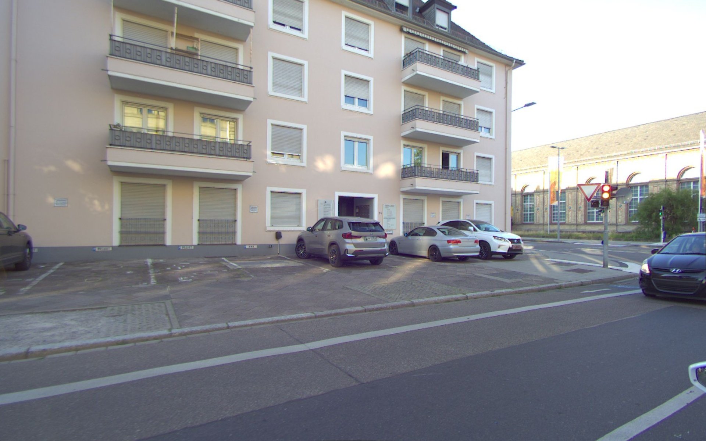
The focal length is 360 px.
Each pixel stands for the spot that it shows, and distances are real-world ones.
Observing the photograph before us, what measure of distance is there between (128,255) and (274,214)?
5307 mm

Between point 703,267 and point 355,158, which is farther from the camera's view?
point 355,158

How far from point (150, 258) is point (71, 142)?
4.30 m

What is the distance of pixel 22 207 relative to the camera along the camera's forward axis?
10955mm

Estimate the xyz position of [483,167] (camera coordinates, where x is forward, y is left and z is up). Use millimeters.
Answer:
(21622, -7632, 3204)

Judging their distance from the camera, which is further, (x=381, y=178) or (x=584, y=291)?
(x=381, y=178)

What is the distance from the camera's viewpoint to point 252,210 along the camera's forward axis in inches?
572

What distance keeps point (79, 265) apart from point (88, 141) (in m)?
4.09

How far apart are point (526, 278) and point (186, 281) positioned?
8.99 metres

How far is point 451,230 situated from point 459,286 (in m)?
6.11

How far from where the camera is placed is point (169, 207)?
13005 mm

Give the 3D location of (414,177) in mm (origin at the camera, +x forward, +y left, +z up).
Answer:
(17278, -2836, 2089)

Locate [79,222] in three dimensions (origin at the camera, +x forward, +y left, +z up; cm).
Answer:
(1166, 890, 2)

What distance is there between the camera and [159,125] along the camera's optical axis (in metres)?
13.2

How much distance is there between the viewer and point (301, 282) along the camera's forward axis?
345 inches

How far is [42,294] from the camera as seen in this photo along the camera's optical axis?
270 inches

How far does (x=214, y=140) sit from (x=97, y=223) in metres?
4.61

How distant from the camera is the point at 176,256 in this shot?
1238 centimetres

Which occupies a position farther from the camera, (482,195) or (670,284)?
(482,195)

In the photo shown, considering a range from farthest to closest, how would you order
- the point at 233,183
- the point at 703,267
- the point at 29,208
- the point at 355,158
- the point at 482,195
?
the point at 482,195
the point at 355,158
the point at 233,183
the point at 29,208
the point at 703,267

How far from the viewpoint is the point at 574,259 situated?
15220mm

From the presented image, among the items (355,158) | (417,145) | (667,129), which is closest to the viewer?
(355,158)

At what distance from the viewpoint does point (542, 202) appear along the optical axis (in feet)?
177
